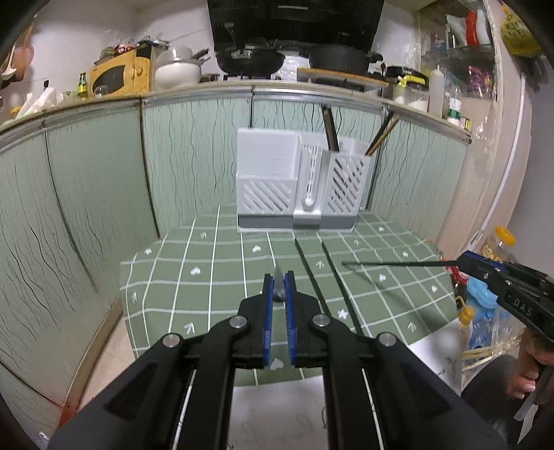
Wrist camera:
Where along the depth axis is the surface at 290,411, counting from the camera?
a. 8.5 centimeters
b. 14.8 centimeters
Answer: b.
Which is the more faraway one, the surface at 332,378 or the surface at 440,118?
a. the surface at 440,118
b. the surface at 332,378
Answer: a.
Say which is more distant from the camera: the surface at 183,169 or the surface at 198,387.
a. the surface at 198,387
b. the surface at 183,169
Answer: b.
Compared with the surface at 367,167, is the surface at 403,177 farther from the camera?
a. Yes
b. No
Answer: a.
